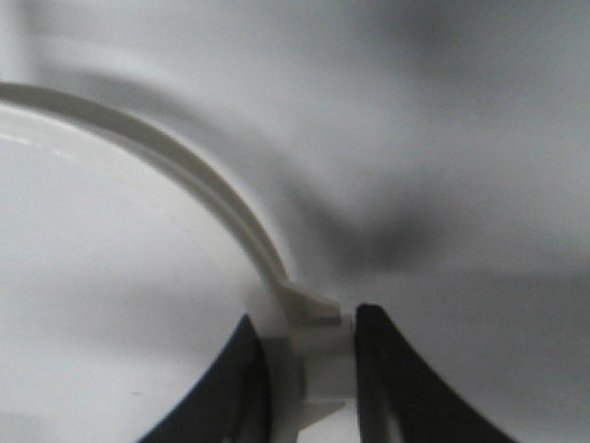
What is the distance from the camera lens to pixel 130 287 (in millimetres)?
137

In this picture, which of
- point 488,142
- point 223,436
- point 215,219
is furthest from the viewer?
point 488,142

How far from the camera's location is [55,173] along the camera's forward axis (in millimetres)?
129

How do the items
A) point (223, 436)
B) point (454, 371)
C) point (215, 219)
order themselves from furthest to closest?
point (454, 371), point (215, 219), point (223, 436)

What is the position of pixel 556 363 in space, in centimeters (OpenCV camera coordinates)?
(6.7, 3.6, 14.6)

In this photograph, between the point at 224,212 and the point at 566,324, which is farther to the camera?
the point at 566,324

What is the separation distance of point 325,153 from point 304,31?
27mm

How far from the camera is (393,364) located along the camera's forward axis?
0.09 m

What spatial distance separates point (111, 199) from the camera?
0.13m

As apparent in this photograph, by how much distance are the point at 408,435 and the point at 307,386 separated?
2.0cm

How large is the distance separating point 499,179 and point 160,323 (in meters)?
0.09

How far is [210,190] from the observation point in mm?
106

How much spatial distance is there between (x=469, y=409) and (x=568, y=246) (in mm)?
75

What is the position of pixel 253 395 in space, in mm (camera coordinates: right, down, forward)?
(-6, 26, 87)

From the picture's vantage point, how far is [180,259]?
0.428 feet

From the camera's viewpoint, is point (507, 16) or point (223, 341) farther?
point (223, 341)

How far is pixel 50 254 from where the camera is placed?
0.452 feet

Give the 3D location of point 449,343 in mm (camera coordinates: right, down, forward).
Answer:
(39, 31, 144)

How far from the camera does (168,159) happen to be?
10.4cm

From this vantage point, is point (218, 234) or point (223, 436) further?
point (218, 234)

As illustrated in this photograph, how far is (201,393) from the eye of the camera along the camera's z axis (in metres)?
0.08

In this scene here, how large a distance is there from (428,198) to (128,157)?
0.07 m

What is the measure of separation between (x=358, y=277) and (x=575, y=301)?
5.4cm
